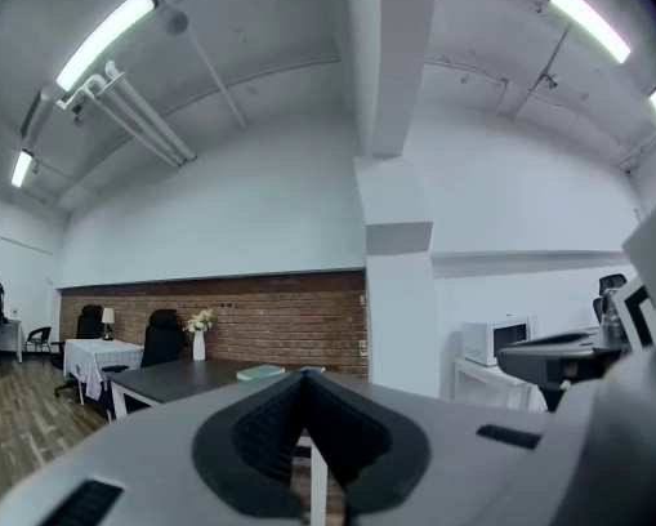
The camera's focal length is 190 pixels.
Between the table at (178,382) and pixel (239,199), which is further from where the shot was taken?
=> pixel (239,199)
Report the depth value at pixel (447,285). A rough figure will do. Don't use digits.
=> one hundred thirty-one centimetres
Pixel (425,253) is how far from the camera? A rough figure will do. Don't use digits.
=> one hundred twenty-one centimetres
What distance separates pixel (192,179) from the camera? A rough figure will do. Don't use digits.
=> one hundred sixty-three centimetres
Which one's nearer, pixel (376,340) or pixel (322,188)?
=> pixel (376,340)
